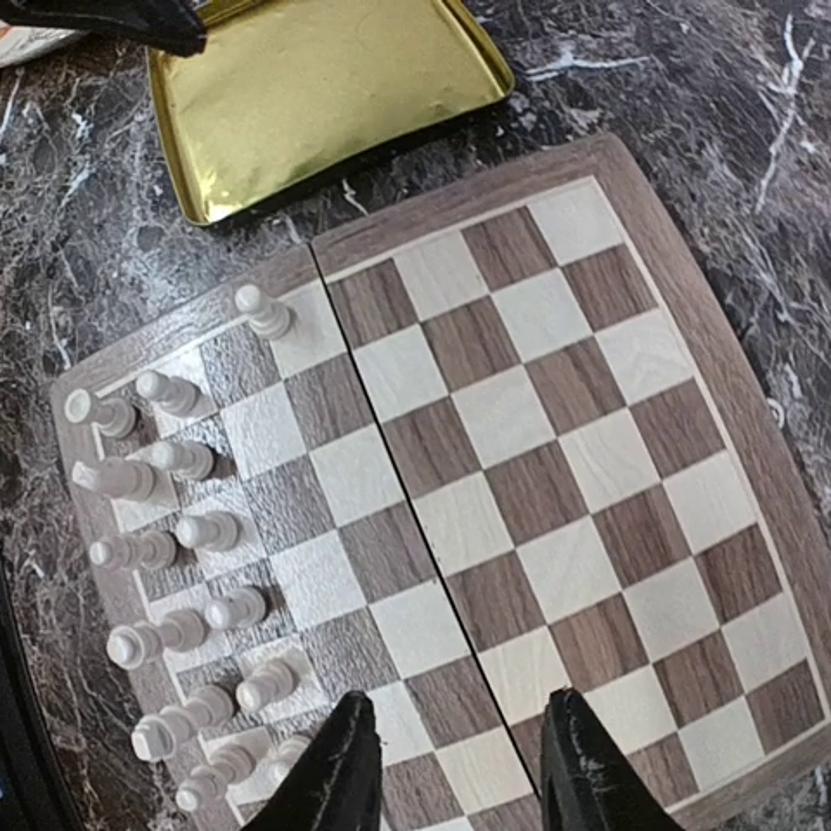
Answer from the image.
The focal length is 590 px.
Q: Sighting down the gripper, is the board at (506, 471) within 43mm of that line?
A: Yes.
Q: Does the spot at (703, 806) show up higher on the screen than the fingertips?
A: No.
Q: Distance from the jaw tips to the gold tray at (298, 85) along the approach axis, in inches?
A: Still 10.5in.
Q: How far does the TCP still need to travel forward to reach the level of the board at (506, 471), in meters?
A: The board at (506, 471): 0.123m.
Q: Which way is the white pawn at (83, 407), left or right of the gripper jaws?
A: I'd say left.
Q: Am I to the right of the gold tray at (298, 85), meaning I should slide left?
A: Yes.
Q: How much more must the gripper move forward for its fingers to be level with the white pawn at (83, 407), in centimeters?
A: Approximately 11.7cm.
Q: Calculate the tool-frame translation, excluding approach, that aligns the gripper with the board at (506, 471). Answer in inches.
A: Shift 0.6in to the right and 0.9in down.
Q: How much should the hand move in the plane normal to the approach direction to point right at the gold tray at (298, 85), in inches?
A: Shift 3.5in to the left and 5.1in up.
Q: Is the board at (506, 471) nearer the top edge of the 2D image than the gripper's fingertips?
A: Yes.
